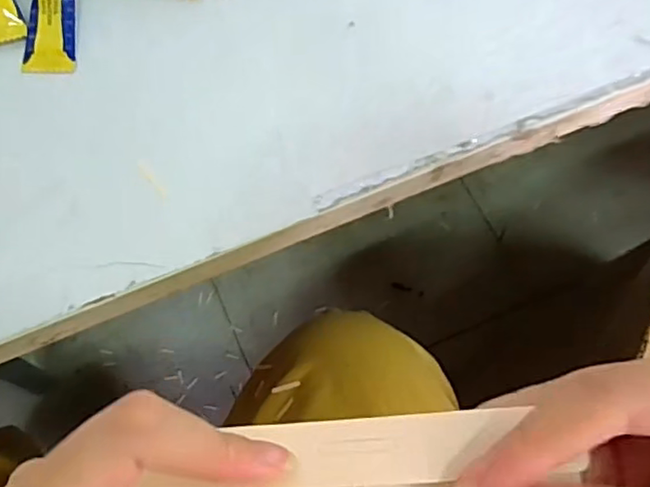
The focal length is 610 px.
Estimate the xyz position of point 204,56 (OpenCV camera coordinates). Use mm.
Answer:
(-58, -88, 280)

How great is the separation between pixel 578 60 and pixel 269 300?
2.428 feet

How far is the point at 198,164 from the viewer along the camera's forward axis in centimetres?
25.8

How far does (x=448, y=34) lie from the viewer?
0.295 m

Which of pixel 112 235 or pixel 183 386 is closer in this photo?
pixel 112 235

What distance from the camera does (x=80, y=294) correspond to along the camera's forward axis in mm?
237

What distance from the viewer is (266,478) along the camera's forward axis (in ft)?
0.523

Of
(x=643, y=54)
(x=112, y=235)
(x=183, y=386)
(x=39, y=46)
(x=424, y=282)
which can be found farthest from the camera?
(x=424, y=282)

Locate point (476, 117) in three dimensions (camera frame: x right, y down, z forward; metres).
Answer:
(0.063, -0.055, 0.281)

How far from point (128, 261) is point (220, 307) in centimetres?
73.9

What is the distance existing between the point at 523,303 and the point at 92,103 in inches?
35.01

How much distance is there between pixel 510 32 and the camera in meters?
0.298

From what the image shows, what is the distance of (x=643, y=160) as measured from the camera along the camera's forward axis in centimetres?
113.6

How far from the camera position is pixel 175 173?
257mm

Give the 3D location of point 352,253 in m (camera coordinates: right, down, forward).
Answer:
(0.036, 0.016, 1.015)

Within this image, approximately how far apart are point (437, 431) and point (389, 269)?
2.752 ft

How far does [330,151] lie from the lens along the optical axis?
26.9 cm

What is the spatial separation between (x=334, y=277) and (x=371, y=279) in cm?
5.7

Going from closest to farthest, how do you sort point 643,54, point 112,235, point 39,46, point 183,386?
point 112,235 → point 39,46 → point 643,54 → point 183,386

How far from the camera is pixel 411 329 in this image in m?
1.007

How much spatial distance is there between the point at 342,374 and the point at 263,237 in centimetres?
21.7

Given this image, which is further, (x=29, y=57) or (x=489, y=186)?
(x=489, y=186)
